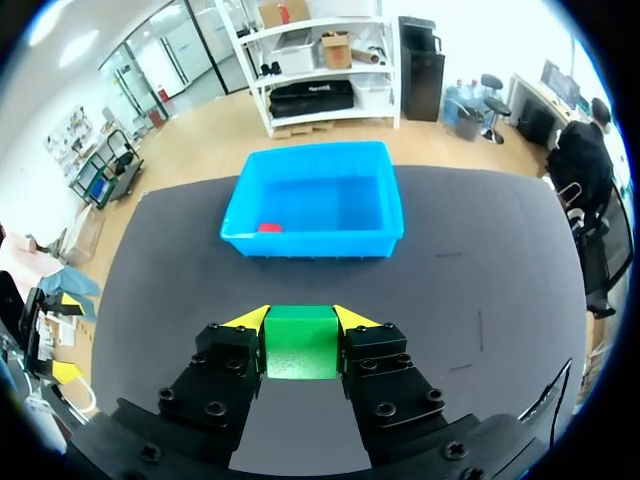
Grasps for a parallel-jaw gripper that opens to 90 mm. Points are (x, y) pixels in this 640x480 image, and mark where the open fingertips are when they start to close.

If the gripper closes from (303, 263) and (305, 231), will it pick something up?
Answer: Yes

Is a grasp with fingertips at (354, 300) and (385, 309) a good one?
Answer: No

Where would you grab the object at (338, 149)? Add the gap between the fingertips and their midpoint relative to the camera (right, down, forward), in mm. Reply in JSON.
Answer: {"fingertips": [[343, 230], [366, 264]], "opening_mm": 54, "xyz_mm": [55, 16, 251]}

